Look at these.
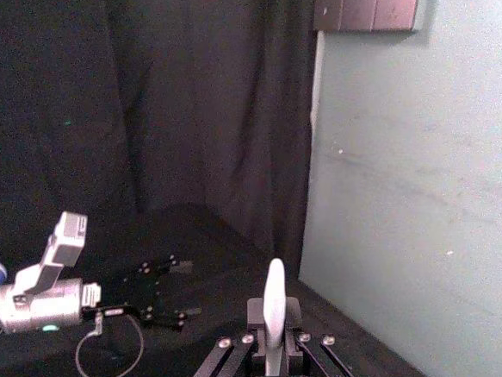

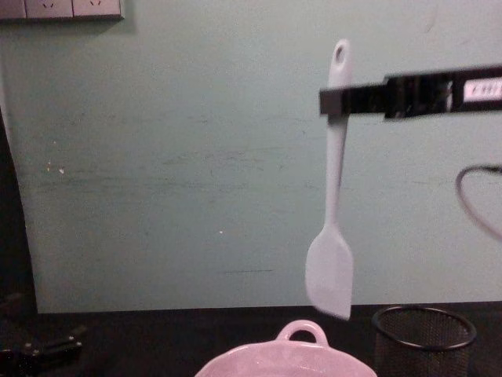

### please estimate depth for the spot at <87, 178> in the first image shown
approximately 810 millimeters

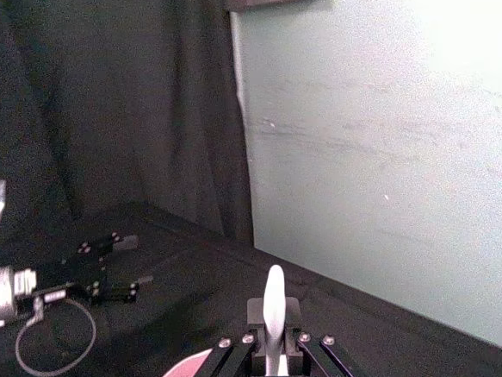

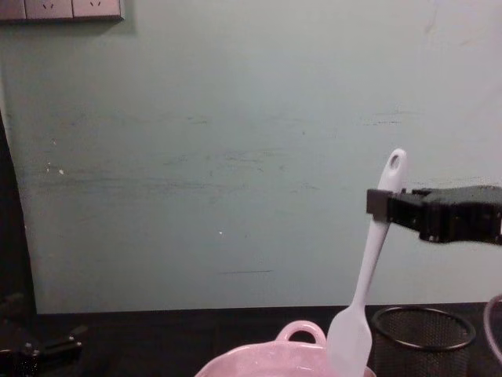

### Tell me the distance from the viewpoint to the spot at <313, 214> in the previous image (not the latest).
approximately 926 millimeters

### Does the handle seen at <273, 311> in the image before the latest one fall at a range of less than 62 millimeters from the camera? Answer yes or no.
no

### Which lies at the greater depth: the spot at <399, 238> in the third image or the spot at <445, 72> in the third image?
the spot at <399, 238> in the third image

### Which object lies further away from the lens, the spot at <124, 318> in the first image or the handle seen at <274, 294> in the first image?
the spot at <124, 318> in the first image

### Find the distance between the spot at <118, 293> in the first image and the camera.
approximately 452 millimeters

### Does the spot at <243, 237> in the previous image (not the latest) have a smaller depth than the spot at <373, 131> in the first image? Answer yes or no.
no

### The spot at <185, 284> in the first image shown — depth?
approximately 661 millimeters

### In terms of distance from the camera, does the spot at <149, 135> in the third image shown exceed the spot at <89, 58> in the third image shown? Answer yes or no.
yes

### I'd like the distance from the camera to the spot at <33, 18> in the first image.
approximately 647 millimeters

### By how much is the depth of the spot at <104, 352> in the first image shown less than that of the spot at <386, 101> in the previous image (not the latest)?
202 millimeters

